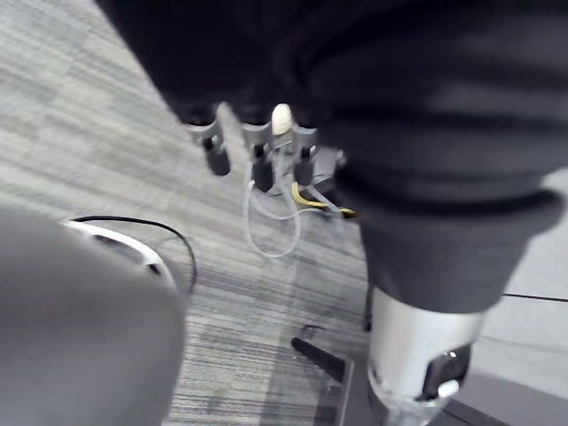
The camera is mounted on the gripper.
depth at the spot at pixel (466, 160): 1.8in.
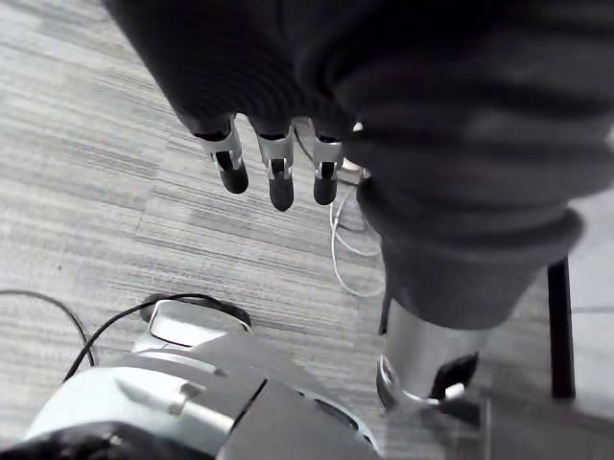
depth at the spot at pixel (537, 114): 2.5in.
